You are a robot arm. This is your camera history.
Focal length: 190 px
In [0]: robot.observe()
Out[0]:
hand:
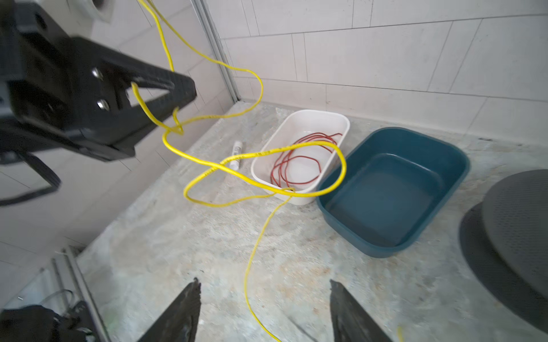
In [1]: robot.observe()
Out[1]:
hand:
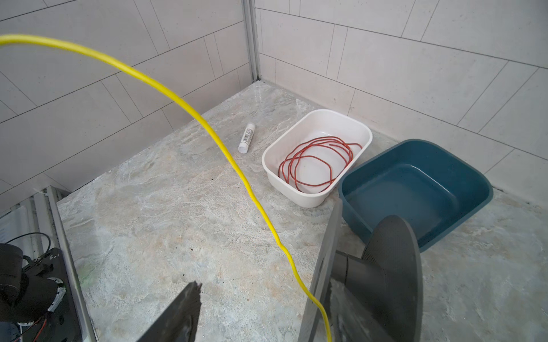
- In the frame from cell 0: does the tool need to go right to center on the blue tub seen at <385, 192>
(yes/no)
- yes
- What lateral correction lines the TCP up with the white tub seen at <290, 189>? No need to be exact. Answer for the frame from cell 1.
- right 0.05 meters
